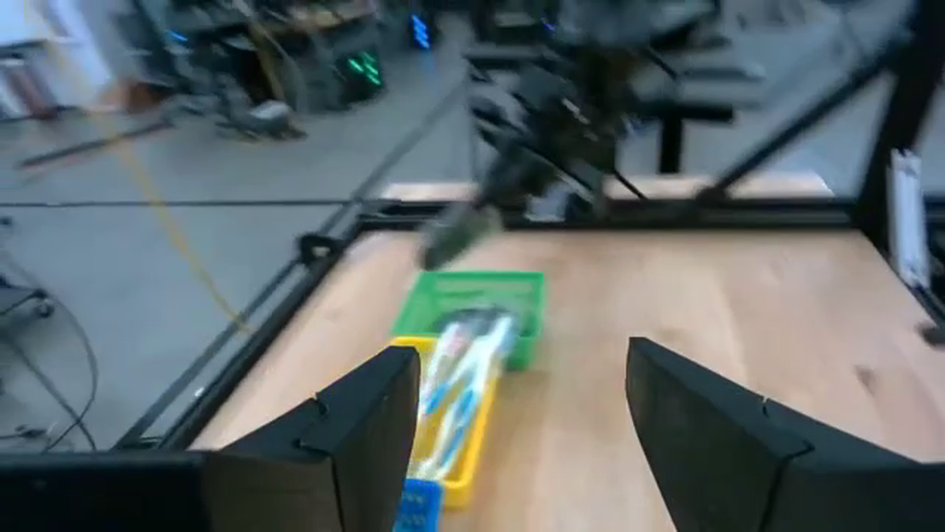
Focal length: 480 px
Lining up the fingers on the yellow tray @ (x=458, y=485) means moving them two centimetres to the left and twenty-one centimetres down.
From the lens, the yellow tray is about thirty-five centimetres away.
